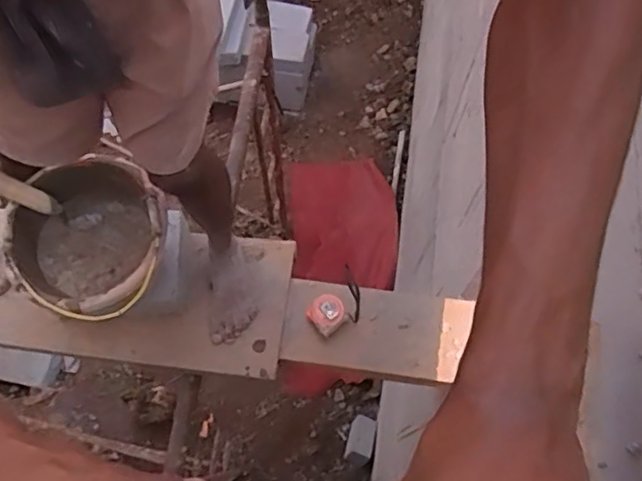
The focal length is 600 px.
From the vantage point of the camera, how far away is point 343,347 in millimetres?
1238

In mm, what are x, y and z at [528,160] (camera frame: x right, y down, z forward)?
(100, -39, 288)

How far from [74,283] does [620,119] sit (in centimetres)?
100.3

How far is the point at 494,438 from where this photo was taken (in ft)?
0.83

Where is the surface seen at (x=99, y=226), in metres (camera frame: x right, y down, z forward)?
(-0.410, -0.027, 1.105)

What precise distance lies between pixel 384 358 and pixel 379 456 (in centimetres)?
169.3

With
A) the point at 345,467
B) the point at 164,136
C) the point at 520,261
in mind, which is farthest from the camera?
the point at 345,467

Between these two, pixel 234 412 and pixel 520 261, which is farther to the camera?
pixel 234 412

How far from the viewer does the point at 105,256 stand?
1094 mm

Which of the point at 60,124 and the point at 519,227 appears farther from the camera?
the point at 60,124

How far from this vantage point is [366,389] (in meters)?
2.83

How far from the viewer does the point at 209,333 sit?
123.4 centimetres

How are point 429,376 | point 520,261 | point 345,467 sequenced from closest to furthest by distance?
point 520,261 < point 429,376 < point 345,467

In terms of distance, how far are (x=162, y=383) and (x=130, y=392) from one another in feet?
0.50

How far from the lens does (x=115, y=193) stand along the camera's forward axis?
3.646 ft

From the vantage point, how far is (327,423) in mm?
2827

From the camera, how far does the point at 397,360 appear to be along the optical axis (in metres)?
1.23

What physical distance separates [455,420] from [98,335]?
111.0 centimetres

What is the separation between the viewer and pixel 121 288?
3.242 ft

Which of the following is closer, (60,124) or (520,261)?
(520,261)

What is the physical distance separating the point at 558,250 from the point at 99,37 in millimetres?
558

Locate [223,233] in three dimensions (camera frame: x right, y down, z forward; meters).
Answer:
(-0.175, -0.013, 1.077)

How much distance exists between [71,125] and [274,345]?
2.060ft
